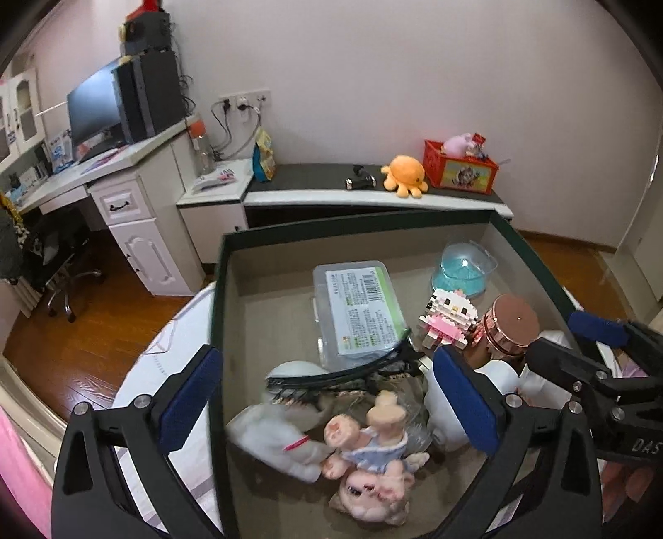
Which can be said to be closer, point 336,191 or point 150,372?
point 150,372

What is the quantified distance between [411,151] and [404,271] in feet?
3.658

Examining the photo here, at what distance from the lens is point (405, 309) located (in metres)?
0.213

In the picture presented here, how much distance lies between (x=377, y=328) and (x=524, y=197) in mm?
1710

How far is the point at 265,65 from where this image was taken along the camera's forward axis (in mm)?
819

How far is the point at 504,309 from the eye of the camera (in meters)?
0.144

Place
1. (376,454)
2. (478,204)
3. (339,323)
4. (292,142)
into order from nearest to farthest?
(376,454) → (339,323) → (478,204) → (292,142)

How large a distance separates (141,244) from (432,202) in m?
1.204

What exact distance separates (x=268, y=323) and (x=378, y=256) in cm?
11.8

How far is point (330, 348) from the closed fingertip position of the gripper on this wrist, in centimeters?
2.7

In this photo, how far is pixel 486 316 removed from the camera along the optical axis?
6.06 inches

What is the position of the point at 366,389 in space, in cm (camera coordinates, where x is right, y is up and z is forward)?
(2.2, -6.2, 12.5)

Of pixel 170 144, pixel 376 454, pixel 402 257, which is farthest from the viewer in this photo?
pixel 170 144

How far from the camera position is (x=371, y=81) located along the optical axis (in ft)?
2.875

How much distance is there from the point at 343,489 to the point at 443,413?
0.220 ft

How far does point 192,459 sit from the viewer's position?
124 mm

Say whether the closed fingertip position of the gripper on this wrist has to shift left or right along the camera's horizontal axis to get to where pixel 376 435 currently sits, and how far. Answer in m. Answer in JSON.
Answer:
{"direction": "right", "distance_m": 0.023}

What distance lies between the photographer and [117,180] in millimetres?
632

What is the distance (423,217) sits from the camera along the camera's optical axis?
0.225 metres

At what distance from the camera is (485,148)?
1.045m

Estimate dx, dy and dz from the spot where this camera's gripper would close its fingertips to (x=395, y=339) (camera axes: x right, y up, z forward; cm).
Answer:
(4.5, -0.8, 2.6)

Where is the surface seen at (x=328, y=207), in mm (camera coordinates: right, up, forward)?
(11, 246, 934)

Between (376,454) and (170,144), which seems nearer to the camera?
(376,454)

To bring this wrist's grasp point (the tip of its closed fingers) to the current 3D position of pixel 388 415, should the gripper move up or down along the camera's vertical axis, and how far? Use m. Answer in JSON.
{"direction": "down", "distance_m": 0.028}

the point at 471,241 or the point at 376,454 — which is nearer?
the point at 376,454

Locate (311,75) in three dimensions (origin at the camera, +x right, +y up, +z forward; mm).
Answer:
(-59, 856, 865)

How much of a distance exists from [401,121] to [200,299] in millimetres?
1174
